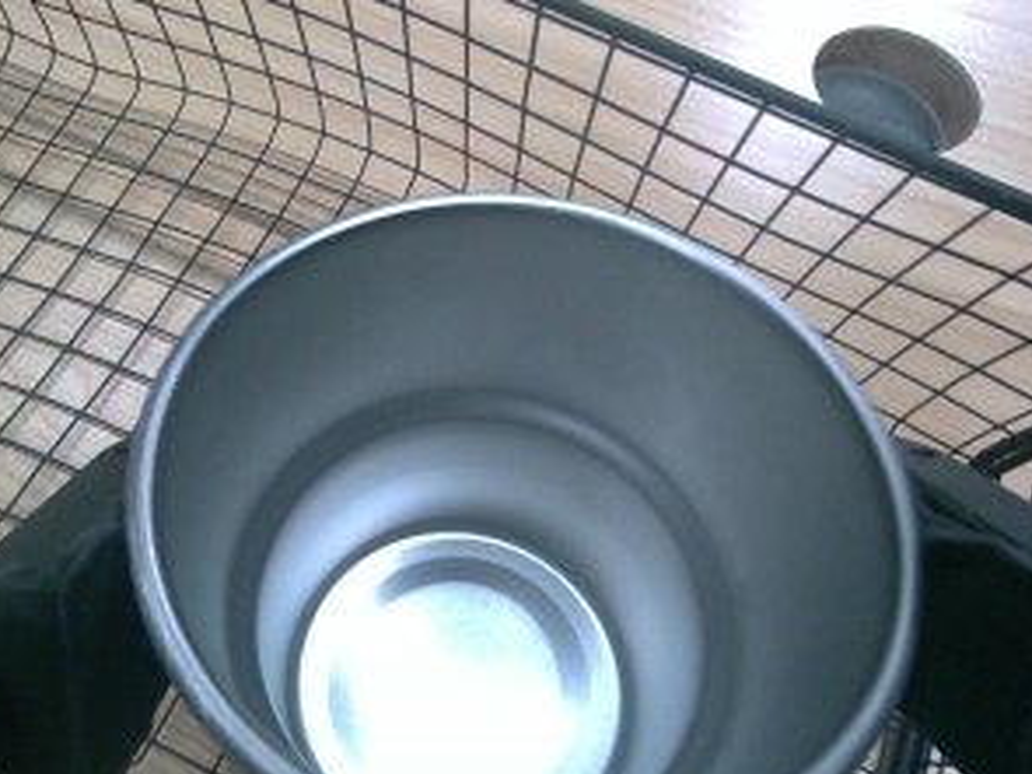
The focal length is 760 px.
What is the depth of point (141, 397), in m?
0.173
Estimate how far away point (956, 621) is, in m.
0.071
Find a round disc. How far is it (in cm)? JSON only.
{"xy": [897, 85], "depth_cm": 24.4}
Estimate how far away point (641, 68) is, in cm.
22.3
